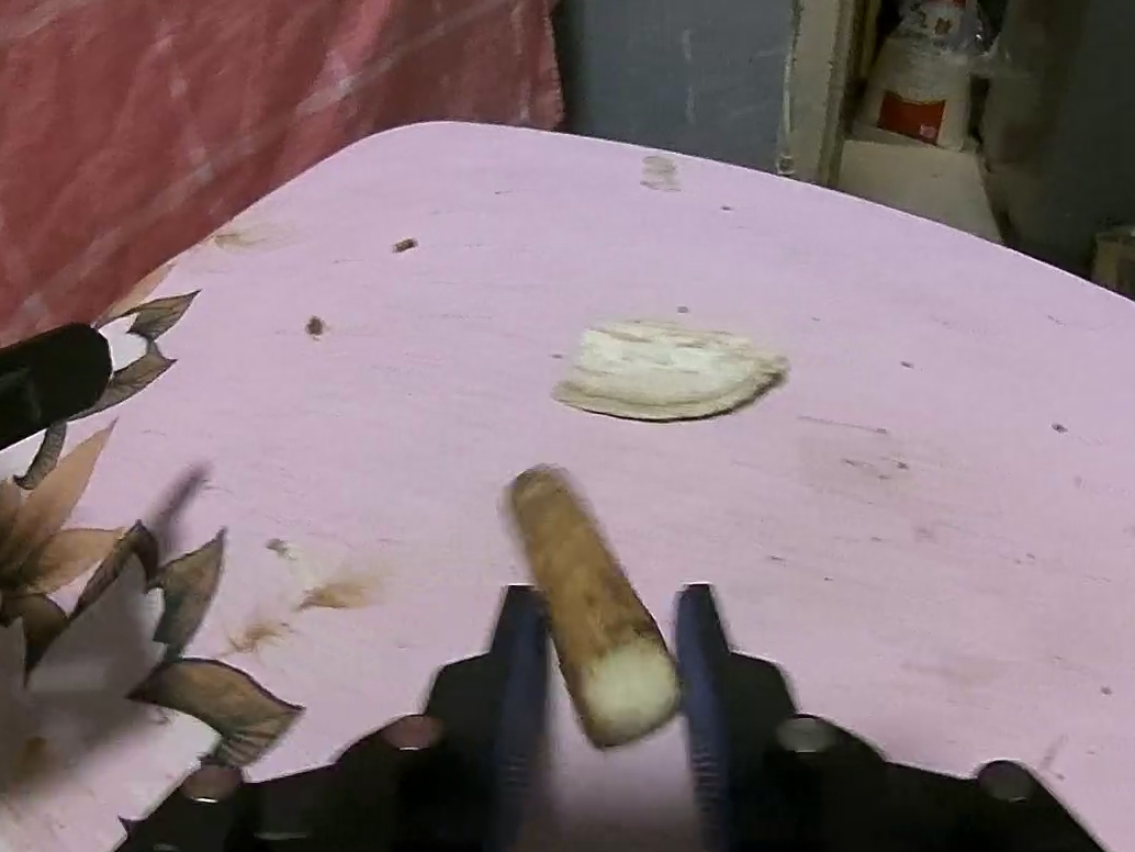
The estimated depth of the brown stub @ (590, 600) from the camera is 4.6 in.
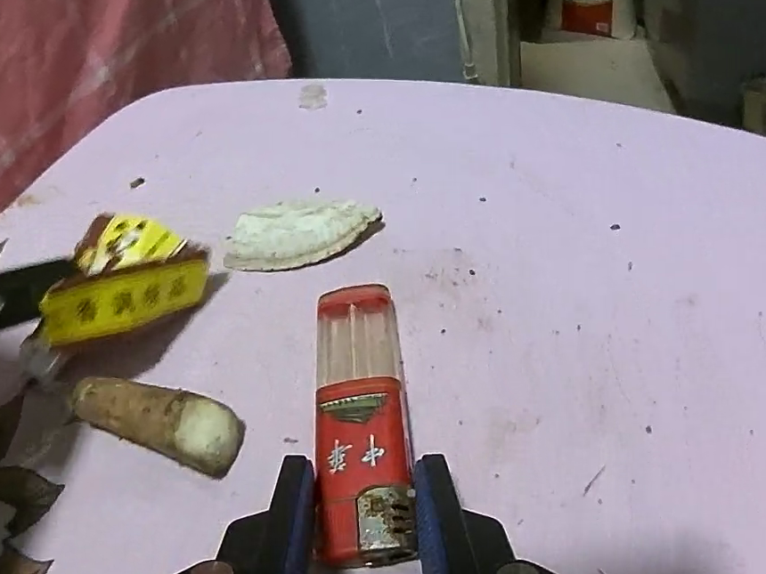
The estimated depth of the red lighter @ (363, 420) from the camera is 5.2 in.
